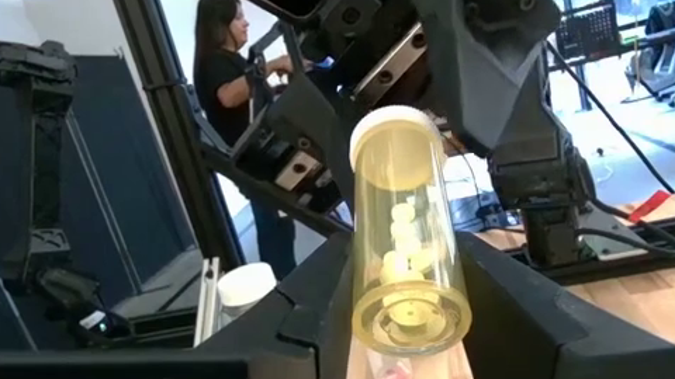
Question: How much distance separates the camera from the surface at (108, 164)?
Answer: about 327.2 cm

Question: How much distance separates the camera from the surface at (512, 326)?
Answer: about 7.2 cm

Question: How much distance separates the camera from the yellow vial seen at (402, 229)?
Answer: about 9.4 cm

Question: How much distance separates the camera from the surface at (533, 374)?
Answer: about 6.6 cm

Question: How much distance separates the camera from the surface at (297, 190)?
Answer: about 22.2 cm

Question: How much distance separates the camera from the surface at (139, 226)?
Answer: about 341.5 cm

